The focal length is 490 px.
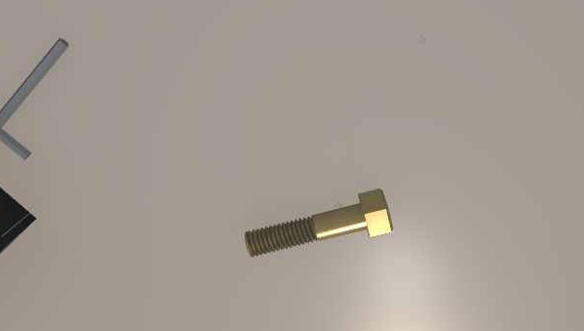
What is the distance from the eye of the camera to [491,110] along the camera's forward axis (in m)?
0.171

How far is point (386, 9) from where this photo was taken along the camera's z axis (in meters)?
0.160

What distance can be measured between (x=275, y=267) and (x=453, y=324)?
7.7cm

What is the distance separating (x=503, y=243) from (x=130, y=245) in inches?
5.64

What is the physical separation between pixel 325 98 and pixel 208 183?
53 mm

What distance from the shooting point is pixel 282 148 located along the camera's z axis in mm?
175

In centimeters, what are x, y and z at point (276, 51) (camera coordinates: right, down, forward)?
(-0.5, -3.8, 16.4)

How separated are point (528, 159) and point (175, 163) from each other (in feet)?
0.419

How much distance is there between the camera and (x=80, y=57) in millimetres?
165

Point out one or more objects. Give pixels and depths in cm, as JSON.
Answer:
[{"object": "hex key", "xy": [21, 96], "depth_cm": 16.5}, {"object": "bolt", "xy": [325, 226], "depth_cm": 17.2}]

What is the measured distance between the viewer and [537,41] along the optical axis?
0.535ft

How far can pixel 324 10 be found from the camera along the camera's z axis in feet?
0.524

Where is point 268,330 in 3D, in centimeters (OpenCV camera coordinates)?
(-1.0, 6.8, 20.1)

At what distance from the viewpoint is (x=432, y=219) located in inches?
7.27

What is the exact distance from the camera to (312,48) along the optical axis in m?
0.164
